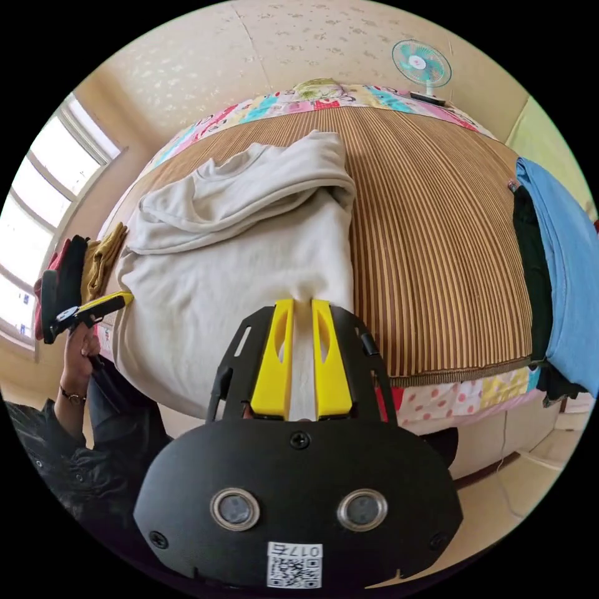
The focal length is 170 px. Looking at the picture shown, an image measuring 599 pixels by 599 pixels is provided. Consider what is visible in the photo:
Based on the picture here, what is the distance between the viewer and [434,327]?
172 millimetres

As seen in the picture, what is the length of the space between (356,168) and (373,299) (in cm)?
26.9

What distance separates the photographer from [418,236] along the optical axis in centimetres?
20.6

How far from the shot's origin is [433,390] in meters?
0.160

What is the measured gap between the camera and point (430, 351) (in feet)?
0.543

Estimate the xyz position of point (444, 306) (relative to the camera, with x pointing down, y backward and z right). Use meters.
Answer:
(-0.001, -0.176, 0.186)

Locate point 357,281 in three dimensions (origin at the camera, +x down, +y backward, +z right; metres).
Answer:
(-0.031, -0.202, 0.071)

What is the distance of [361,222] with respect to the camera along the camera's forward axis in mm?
227

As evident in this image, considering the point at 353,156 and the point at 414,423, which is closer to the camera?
the point at 414,423

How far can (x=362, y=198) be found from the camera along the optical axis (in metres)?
0.240

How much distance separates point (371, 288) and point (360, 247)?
6.0cm

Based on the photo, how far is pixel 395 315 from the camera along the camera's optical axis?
18.4 centimetres

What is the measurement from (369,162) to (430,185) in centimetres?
13.1

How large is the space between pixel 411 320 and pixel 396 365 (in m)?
0.055

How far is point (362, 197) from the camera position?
240mm

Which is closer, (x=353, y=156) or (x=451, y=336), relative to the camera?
(x=451, y=336)

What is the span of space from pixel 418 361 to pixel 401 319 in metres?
0.053

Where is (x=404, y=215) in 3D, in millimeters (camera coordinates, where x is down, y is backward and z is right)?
(-140, -218, 162)

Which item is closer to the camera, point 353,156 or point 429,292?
point 429,292

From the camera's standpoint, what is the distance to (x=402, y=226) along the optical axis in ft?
0.697

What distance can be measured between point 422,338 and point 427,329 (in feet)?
0.045
